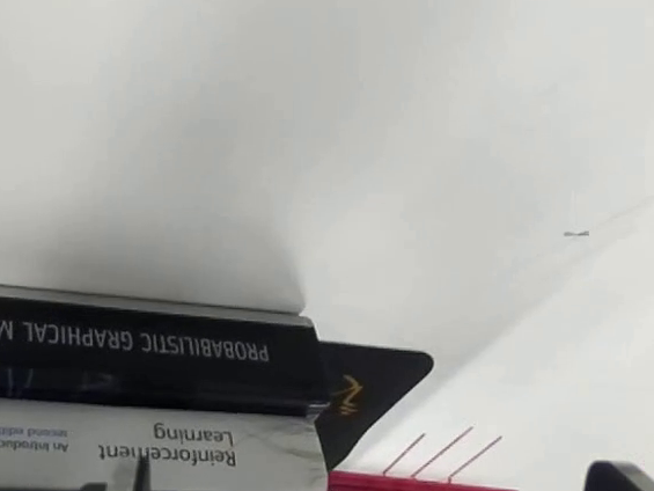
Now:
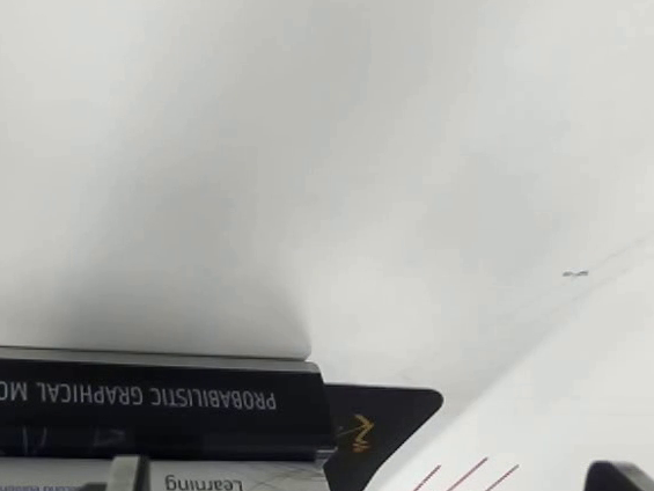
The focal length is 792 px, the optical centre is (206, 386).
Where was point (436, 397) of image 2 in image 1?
[427, 360]
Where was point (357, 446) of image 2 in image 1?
[344, 409]
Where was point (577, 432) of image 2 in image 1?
[561, 406]
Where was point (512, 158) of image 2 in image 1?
[525, 102]
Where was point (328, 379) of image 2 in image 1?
[321, 335]
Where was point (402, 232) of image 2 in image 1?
[407, 178]
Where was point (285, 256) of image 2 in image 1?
[286, 199]
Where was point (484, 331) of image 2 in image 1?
[481, 292]
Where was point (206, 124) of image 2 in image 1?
[215, 45]
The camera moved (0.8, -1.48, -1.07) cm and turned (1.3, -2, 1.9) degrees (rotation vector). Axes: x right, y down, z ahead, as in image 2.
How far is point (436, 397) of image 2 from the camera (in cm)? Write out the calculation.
In image 1: (427, 360)
Lens distortion: small
Corrected for the turn = (427, 360) rotated by (-1.3, 2, -1.9) degrees = (456, 370)
Shift in y = 370 − 397 = -27 px
Pixels from centre = 370 − 386 = -16 px
Depth = (focal length × move down − pixels from centre × move ahead) ÷ shift = (792 × (-1.48) − (-16) × (-1.07)) ÷ (-27) = (-1172.16 − 17.12) ÷ (-27) = -1189.28 ÷ (-27) = 44.0 cm
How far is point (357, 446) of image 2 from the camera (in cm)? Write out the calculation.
In image 1: (344, 409)
Lens distortion: small
Corrected for the turn = (344, 409) rotated by (-1.3, 2, -1.9) degrees = (374, 422)
Shift in y = 422 − 446 = -24 px
Pixels from centre = 422 − 386 = 36 px
Depth = (focal length × move down − pixels from centre × move ahead) ÷ shift = (792 × (-1.48) − 36 × (-1.07)) ÷ (-24) = (-1172.16 − (-38.52)) ÷ (-24) = -1133.64 ÷ (-24) = 47.2 cm
